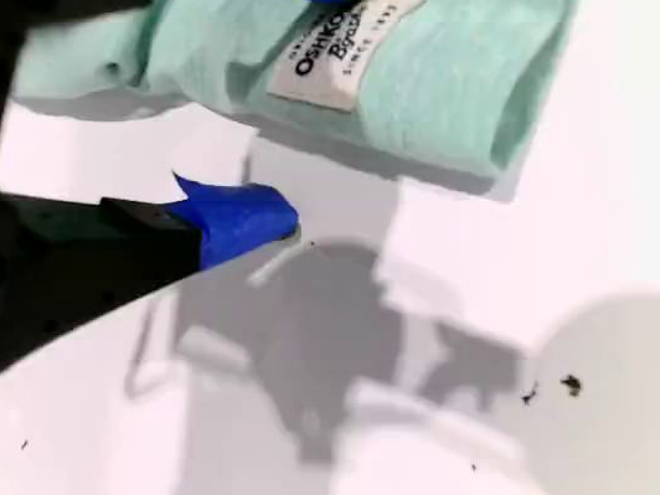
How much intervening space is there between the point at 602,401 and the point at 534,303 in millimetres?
20

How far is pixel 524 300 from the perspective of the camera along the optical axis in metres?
0.098

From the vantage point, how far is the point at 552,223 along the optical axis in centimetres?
9.6

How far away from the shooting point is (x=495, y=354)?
10.1cm

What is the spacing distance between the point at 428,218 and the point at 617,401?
0.048 meters

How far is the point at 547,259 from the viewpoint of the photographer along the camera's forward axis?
96 mm

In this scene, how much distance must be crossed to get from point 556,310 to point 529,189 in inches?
0.97

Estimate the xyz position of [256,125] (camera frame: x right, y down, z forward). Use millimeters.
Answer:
(-19, -35, 138)

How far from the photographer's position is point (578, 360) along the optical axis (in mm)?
93

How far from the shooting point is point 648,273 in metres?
0.088

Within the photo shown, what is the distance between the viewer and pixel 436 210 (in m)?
0.108

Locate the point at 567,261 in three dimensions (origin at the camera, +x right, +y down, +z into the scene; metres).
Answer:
(0.042, 0.003, 0.094)

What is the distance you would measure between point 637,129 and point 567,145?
0.011 m

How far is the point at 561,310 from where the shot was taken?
94mm

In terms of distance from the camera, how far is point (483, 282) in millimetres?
102

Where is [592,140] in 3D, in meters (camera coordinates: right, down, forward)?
(0.046, -0.021, 0.093)
